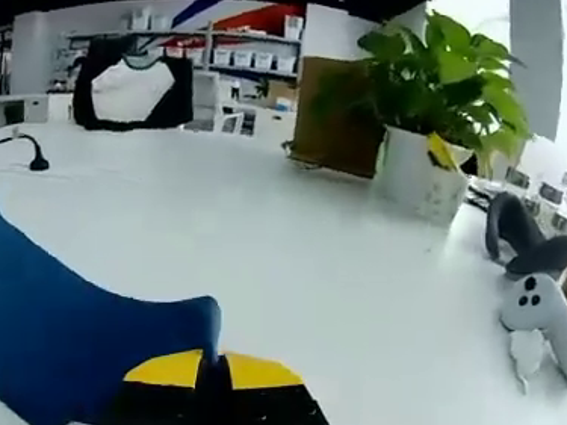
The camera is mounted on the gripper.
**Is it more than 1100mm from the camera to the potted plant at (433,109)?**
No.

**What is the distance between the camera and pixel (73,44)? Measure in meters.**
4.224m.

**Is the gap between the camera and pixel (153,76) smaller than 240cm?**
Yes.

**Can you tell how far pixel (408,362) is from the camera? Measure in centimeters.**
19.5cm.

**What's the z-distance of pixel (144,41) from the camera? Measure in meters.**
4.442m.

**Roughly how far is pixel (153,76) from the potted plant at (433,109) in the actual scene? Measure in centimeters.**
94.9cm.

